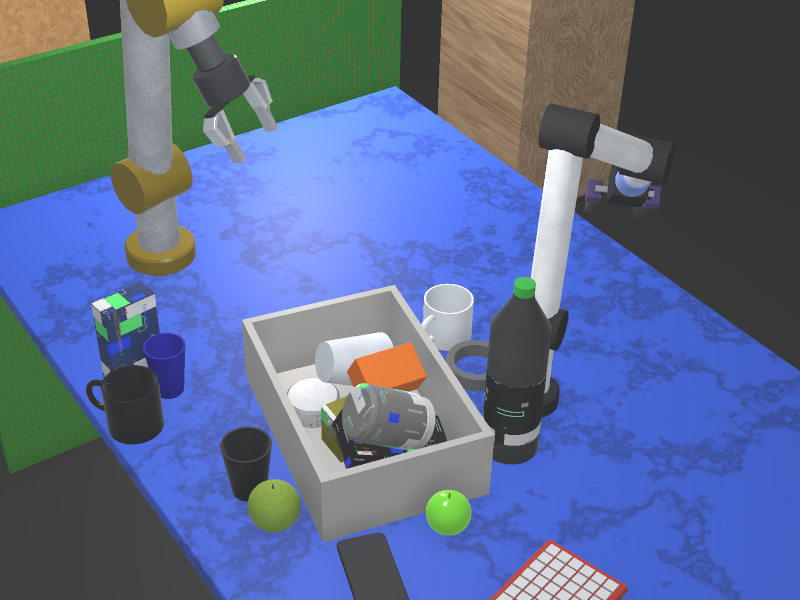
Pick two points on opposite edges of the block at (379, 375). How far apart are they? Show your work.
True size ≈ 10.7 cm
Endpoints: (352, 384), (420, 363)
Apparent size = √((420 − 352)² + (384 − 363)²) = 71 px
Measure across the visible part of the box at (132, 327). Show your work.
True size ≈ 9.8 cm
Endpoints: (96, 333), (158, 323)
Apparent size = √((158 − 96)² + (333 − 323)²) = 63 px
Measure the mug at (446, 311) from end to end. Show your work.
True size ≈ 11.5 cm
Endpoints: (444, 350), (449, 284)
Apparent size = √((449 − 444)² + (350 − 284)²) = 66 px
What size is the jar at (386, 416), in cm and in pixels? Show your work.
True size ≈ 13.1 cm
Endpoints: (343, 409), (434, 424)
Apparent size = √((434 − 343)² + (424 − 409)²) = 92 px
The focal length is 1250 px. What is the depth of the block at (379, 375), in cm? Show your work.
Depth = focal length × true size / apparent size = 1250 × 10.7 / 71 = 188.4 cm
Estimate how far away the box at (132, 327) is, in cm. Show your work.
Depth = focal length × true size / apparent size = 1250 × 9.8 / 63 = 194.4 cm
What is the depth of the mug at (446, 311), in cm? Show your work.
Depth = focal length × true size / apparent size = 1250 × 11.5 / 66 = 217.8 cm
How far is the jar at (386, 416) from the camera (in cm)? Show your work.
Depth = focal length × true size / apparent size = 1250 × 13.1 / 92 = 178.0 cm
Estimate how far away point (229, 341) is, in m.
2.11
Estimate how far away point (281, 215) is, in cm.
242.1
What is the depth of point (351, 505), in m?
1.74
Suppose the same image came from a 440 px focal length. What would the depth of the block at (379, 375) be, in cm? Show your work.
Depth = focal length × true size / apparent size = 440 × 10.7 / 71 = 66.3 cm
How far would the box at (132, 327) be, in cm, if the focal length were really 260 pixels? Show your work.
Depth = focal length × true size / apparent size = 260 × 9.8 / 63 = 40.4 cm
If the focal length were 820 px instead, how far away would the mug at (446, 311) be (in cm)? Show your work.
Depth = focal length × true size / apparent size = 820 × 11.5 / 66 = 142.9 cm
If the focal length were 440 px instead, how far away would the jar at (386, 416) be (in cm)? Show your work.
Depth = focal length × true size / apparent size = 440 × 13.1 / 92 = 62.7 cm
